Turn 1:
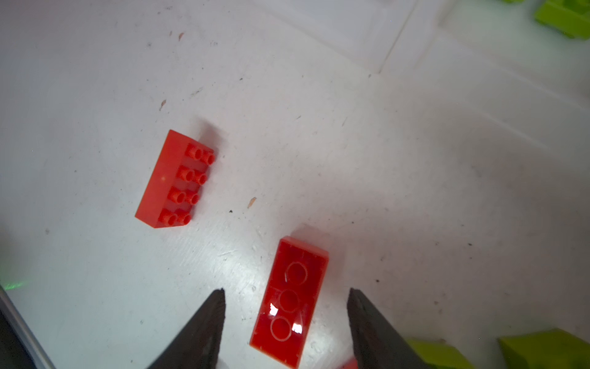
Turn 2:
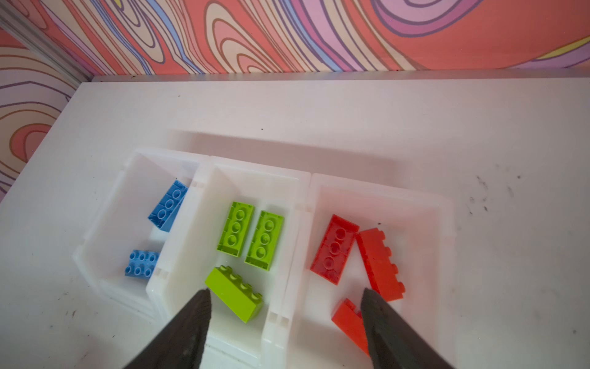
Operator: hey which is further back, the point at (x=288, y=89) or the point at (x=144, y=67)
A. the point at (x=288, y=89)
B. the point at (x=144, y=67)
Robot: B.
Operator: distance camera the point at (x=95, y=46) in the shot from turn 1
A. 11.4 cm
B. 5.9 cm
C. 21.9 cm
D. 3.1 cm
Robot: C.
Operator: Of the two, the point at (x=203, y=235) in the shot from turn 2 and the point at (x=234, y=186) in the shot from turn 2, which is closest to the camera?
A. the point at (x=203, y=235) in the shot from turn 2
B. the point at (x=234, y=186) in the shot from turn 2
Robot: A.
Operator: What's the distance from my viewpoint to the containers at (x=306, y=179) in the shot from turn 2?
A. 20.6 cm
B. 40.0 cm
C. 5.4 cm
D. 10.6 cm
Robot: A.
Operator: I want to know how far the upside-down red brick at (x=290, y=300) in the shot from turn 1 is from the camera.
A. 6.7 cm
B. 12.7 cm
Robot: B.
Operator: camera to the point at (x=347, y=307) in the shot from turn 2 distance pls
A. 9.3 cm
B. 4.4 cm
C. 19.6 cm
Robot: C.
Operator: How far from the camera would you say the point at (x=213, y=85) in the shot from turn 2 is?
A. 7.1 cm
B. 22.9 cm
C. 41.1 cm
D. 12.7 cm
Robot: C.
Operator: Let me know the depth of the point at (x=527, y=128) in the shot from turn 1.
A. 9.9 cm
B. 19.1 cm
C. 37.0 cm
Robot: A.
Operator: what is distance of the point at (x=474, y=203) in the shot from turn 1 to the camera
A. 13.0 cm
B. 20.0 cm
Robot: A.
